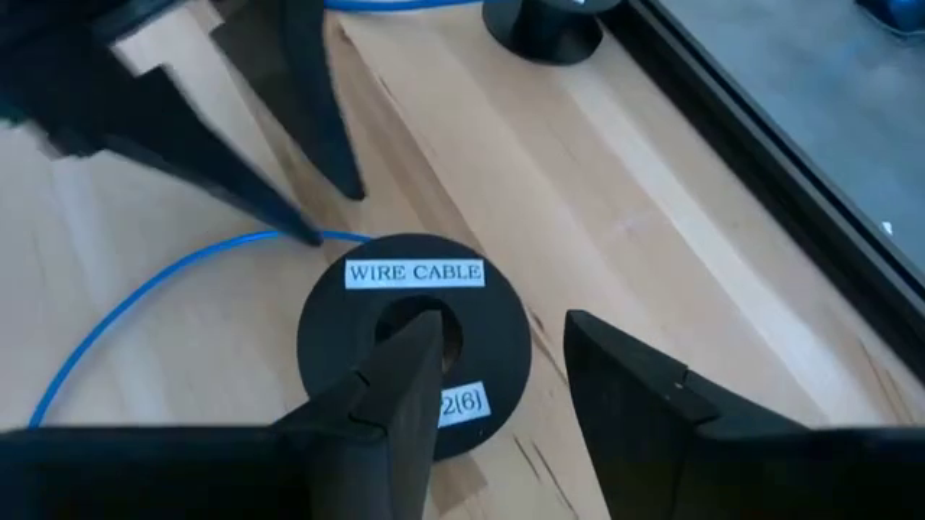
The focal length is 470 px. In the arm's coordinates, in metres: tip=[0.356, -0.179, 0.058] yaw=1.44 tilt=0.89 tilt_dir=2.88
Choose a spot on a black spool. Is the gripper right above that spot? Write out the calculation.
Black spool: at (495, 321)
Going straight down, the gripper lands at: (492, 354)
Offset right in the image ≈ 0.001 m
Offset up in the image ≈ 0.009 m
Image right, in the arm's axes = (cos(yaw), sin(yaw)) = (cos(1.44), sin(1.44)) = (0.130, 0.991)
Image up, in the arm's axes = (-sin(yaw), cos(yaw)) = (-0.991, 0.130)
Move = offset right × image right + offset up × image up = 0.001 × (0.130, 0.991) + 0.009 × (-0.991, 0.130) = (-0.009, 0.002) m
New position = tip + move = (0.356, -0.179) + (-0.009, 0.002) = (0.347, -0.177) m
Length of the move = √((-0.009)² + 0.002²) = 0.009 m
Lined up (within 0.02 m)? 0.009 < 0.02, so yes
